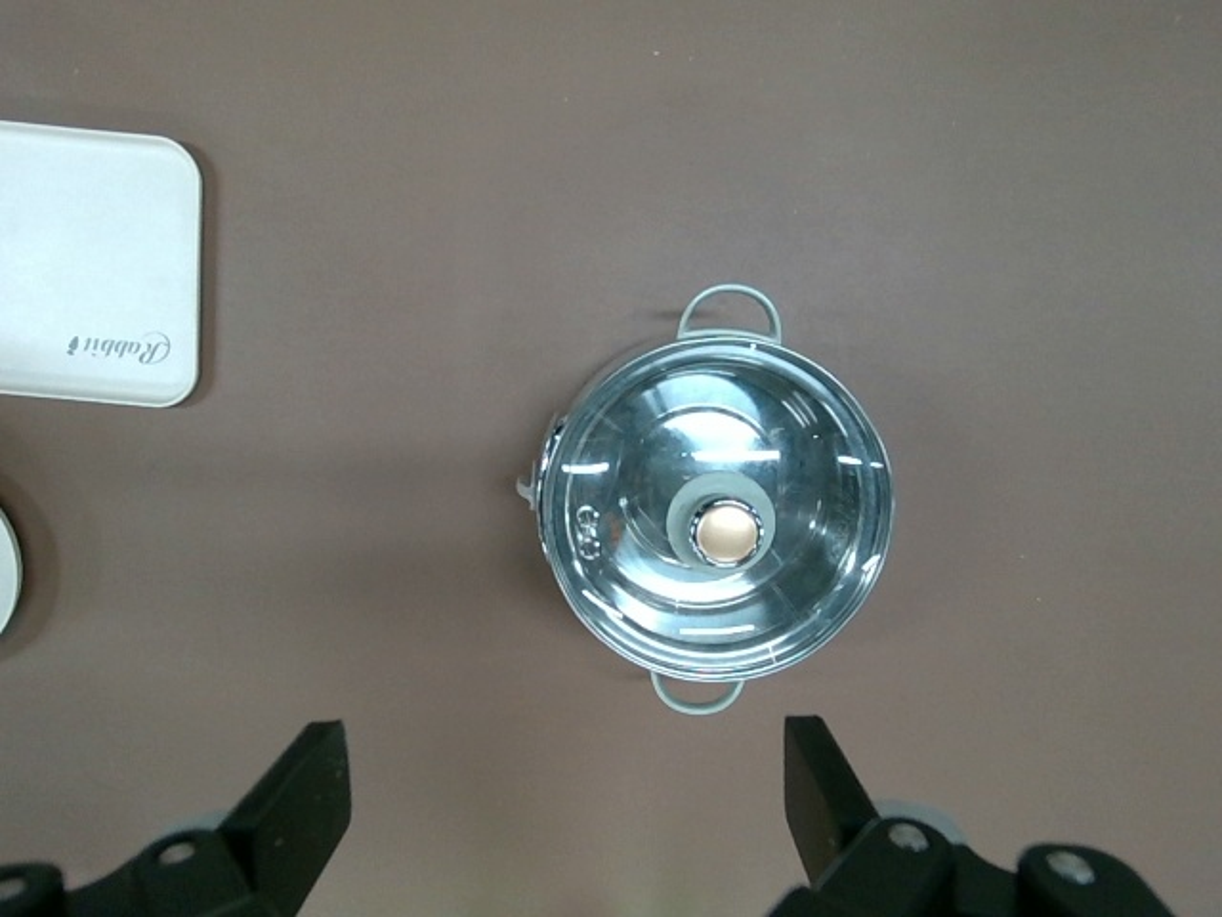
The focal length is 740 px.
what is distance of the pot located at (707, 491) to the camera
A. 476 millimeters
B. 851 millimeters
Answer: A.
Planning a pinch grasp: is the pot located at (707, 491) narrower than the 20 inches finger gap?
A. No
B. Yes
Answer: B.
